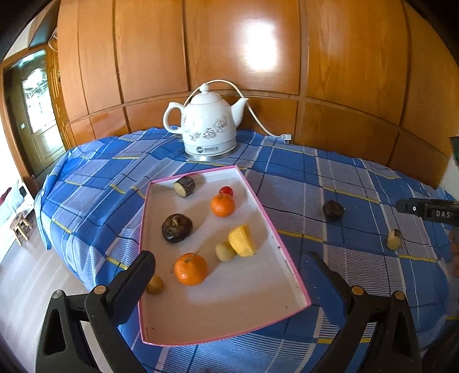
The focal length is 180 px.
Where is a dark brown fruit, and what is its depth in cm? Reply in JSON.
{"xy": [177, 225], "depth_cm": 25.0}
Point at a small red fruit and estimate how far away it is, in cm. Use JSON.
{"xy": [227, 189], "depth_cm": 31.5}
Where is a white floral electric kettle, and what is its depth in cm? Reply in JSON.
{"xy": [209, 122], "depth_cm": 39.0}
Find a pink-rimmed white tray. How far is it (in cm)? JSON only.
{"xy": [246, 294], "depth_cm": 19.4}
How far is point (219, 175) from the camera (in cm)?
36.7
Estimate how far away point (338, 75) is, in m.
0.348
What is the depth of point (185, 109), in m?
0.404
